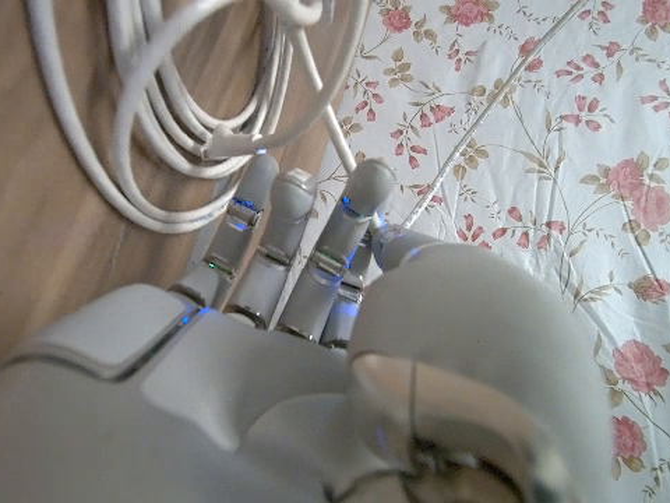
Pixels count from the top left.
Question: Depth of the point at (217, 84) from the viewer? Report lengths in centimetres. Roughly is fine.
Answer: 17 cm

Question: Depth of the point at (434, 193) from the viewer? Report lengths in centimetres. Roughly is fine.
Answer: 50 cm

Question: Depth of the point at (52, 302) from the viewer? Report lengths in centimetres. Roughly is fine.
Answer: 10 cm

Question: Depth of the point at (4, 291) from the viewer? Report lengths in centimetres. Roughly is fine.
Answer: 8 cm

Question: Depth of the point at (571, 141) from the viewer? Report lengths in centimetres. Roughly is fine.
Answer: 52 cm

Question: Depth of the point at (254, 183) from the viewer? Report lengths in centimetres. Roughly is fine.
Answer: 13 cm

